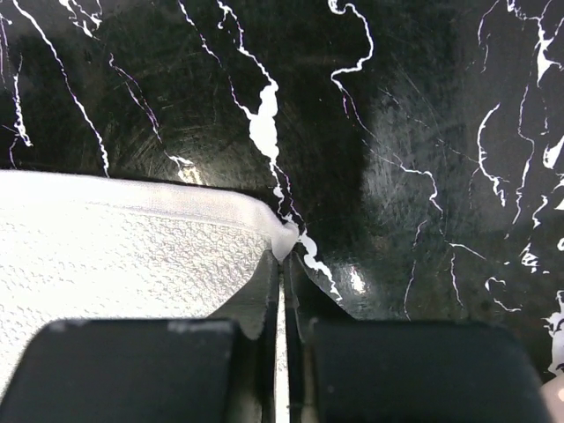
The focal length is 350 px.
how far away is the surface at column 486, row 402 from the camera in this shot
Estimated at 3.0 cm.
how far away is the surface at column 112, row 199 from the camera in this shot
Estimated at 14.5 cm.
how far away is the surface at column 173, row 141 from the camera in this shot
Estimated at 13.8 cm.
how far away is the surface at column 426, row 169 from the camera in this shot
Estimated at 13.6 cm.
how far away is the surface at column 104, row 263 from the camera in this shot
Estimated at 15.3 cm.
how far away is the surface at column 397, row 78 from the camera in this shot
Estimated at 12.5 cm.
